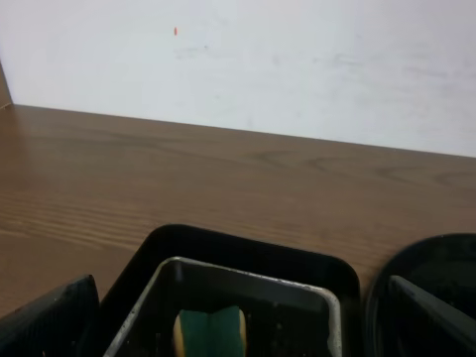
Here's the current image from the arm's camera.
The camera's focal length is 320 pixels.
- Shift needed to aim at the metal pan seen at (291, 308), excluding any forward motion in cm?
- Right: 4.6cm; down: 15.5cm
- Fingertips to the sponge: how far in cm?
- Around 15.5cm
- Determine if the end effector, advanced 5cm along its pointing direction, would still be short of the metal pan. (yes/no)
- Yes
